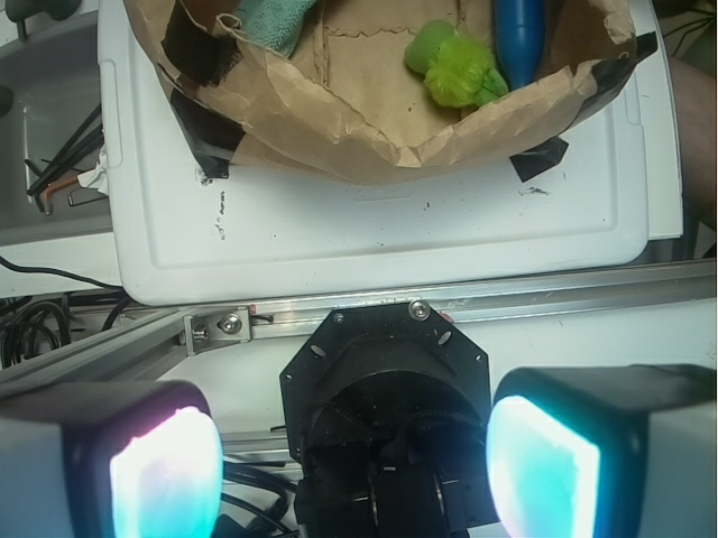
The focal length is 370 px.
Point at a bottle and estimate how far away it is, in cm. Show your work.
Location: (517, 35)
Endpoints: (496, 44), (543, 44)
Size in pixels = 543 - 496 = 47 px
Real size ≈ 3.0 cm
Distance = focal length * real size / size in pixels = 370 * 3.0 / 47 = 23.6 cm
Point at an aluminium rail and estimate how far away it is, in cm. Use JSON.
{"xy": [506, 304], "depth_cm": 25.7}
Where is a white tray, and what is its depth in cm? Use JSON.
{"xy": [380, 229], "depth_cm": 25.7}
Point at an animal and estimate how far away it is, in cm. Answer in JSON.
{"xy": [456, 63], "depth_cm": 22.3}
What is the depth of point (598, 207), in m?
0.251
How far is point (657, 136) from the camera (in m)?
0.249
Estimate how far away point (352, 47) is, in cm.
25.9
